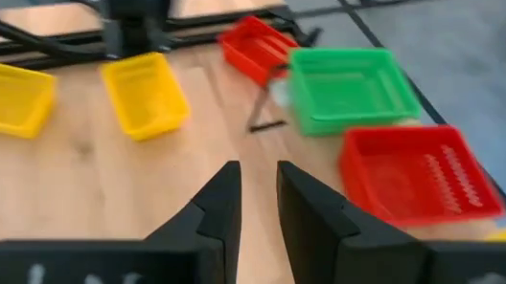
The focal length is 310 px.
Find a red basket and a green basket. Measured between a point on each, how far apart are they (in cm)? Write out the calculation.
Red basket: at (256, 46), depth ≈ 70.0 cm
Green basket: at (350, 88), depth ≈ 49.4 cm
Offset across the image ≈ 17.6 cm
Depth offset = 70.0 - 49.4 = 20.6 cm
Distance = sqrt(offset across the image^2 + depth offset^2) = sqrt(17.6^2 + 20.6^2) = 27.1 cm
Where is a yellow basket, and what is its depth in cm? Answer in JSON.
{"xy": [145, 93], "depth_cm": 60.1}
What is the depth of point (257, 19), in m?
0.68
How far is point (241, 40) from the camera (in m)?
0.69
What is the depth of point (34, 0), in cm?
176.9
